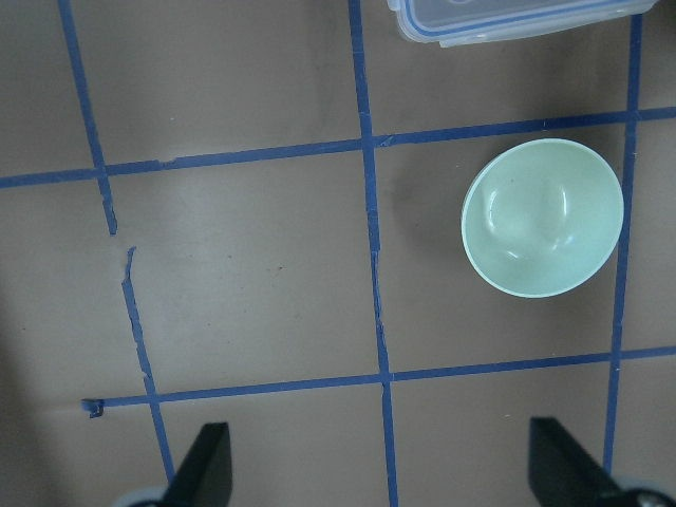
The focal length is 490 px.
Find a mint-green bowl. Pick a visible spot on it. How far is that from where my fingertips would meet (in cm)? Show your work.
Where the fingertips would meet: pixel (376, 430), depth ≈ 16.0 cm
Mint-green bowl: pixel (543, 208), depth ≈ 45.6 cm
Ahead = object depth − fingertip depth = 45.6 − 16.0 = 29.6 cm
Right of the fingertips ≈ 17.7 cm
Down from the fingertips ≈ -9.9 cm
Total distance = √(ahead² + right² + down²) = √(29.6² + 17.7² + (-9.9)²) = 35.9 cm
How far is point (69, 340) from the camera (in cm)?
50.1
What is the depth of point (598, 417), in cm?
53.1
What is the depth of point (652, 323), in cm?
49.9
